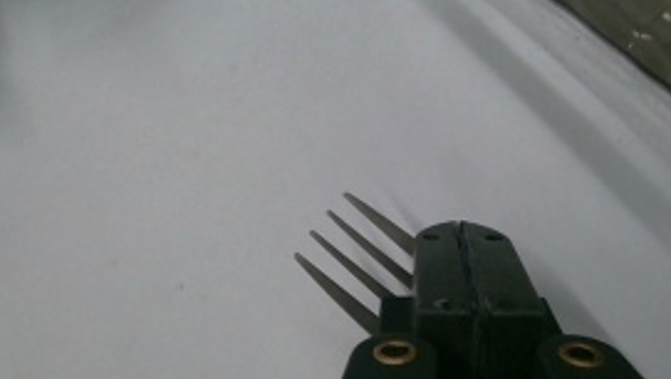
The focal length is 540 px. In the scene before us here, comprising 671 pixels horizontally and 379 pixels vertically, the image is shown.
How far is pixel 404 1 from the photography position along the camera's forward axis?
0.571 feet

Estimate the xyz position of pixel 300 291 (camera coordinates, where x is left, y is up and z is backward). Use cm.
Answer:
(0.8, -2.4, -12.9)

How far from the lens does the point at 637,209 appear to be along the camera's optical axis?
116 millimetres

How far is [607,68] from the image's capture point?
138 millimetres

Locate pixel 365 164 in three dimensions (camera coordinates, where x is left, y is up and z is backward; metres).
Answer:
(-0.008, 0.006, -0.144)

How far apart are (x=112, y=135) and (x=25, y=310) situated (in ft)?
0.188

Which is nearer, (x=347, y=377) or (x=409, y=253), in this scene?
(x=347, y=377)

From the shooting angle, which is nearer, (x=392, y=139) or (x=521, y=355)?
(x=521, y=355)

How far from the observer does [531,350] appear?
2.70 inches

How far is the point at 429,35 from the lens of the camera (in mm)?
162

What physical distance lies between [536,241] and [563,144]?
0.028 m

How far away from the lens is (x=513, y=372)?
0.228 ft

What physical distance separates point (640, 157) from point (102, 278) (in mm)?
140

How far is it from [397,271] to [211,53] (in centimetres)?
10.4

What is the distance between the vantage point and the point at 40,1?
231mm

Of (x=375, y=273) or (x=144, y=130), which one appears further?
(x=144, y=130)

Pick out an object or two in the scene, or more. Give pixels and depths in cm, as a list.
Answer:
- fork (352, 305): 12.3 cm

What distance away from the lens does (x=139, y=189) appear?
0.162 meters
